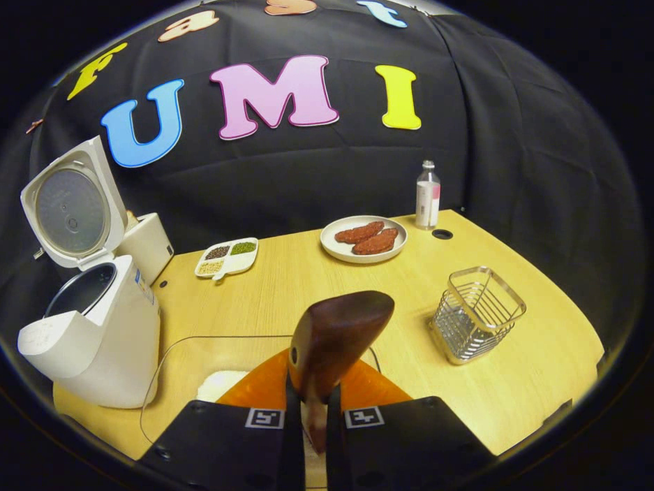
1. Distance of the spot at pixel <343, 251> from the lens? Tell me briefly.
Close to 50.9 centimeters.
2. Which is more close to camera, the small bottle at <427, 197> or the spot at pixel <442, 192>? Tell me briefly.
The nearer one is the small bottle at <427, 197>.
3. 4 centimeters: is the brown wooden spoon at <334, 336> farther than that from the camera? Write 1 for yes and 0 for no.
1
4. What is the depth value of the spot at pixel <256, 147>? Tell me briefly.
Roughly 58.1 centimeters.
